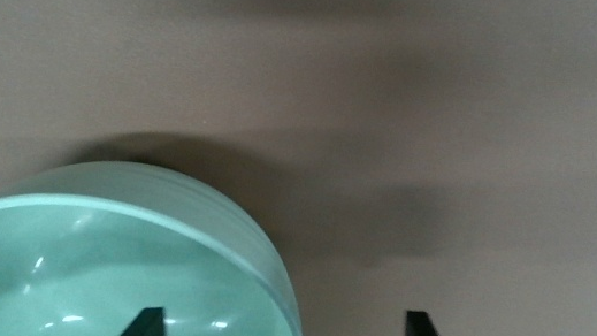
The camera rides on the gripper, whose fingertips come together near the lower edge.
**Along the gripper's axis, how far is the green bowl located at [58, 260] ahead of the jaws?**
approx. 2.5 cm

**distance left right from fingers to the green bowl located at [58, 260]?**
9.9 cm to the left

